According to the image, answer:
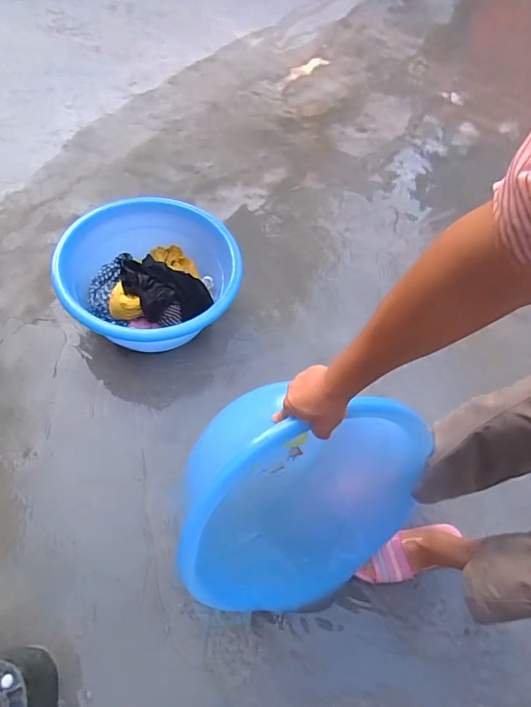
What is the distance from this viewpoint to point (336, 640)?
80.7 cm

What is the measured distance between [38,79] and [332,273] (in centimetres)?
135.2

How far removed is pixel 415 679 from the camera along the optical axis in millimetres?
799

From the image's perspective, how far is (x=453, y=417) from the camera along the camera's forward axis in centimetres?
69.7

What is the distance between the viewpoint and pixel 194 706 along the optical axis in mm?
699

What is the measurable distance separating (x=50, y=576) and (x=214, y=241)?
884 millimetres

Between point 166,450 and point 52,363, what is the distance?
385mm

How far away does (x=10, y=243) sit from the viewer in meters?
1.149

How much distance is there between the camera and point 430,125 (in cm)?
167.0

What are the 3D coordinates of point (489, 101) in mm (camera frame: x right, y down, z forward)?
(828, -961, 1766)

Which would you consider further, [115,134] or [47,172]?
[115,134]

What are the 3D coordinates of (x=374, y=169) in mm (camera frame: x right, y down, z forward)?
(353, -631, 1524)

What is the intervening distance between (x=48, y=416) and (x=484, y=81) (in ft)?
6.626

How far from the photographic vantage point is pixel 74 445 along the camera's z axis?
886 mm

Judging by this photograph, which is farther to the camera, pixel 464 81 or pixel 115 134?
pixel 464 81

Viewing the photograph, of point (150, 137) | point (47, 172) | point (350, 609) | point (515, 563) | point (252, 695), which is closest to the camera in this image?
point (515, 563)

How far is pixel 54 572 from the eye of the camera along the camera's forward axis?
30.20 inches

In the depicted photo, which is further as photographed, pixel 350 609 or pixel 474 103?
pixel 474 103

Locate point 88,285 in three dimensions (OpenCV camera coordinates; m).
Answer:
(-0.472, -0.177, 1.036)

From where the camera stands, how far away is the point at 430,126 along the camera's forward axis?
1666 millimetres

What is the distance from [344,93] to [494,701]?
6.030ft

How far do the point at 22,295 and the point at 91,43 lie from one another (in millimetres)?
1279

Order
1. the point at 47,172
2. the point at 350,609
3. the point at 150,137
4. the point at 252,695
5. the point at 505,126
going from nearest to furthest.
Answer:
the point at 252,695 → the point at 350,609 → the point at 47,172 → the point at 150,137 → the point at 505,126
